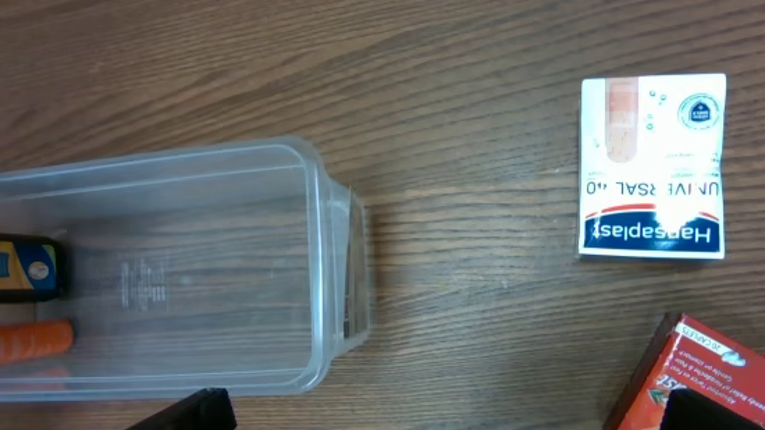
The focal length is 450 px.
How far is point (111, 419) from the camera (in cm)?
35.7
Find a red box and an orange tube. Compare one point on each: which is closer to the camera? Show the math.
Red box: at (697, 361), depth: about 25.1 cm
Orange tube: at (45, 338), depth: about 34.6 cm
Depths: 25.1 < 34.6
Closer: red box
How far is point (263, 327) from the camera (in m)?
0.339
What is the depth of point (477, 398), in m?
0.305
